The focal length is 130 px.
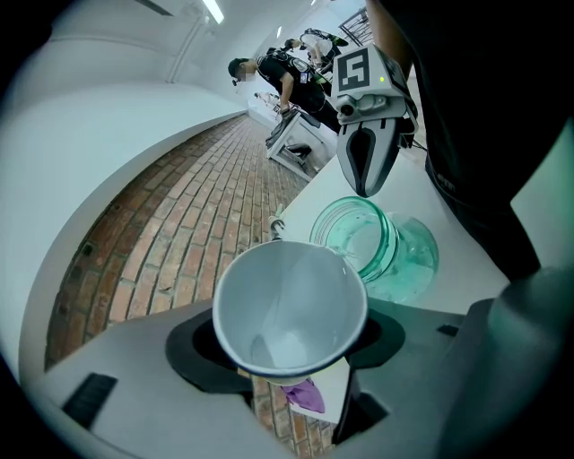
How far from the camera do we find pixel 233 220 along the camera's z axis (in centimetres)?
62.4

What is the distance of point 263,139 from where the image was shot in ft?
6.593

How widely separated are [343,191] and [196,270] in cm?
54.9

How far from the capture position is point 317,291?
93mm

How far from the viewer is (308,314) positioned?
91 millimetres

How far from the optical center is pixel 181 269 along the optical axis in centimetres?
36.0

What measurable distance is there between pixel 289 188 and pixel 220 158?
665 mm

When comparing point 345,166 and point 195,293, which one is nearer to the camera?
point 345,166

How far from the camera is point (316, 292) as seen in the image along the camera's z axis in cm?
9.3

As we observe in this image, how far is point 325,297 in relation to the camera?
0.293 feet

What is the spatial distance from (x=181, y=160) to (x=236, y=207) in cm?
45.3

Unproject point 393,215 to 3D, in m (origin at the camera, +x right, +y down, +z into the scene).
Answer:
(0.252, -0.028, 0.265)

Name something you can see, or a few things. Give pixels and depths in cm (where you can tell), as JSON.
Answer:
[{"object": "jar", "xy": [369, 239]}, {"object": "cup", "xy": [290, 309], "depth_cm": 9.5}]

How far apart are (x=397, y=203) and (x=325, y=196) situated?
0.828 feet

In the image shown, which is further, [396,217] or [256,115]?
[256,115]

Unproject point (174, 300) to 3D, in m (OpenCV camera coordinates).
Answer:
(-0.315, 0.210, 0.294)

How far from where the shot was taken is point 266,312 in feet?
0.307

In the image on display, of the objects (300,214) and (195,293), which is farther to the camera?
(300,214)
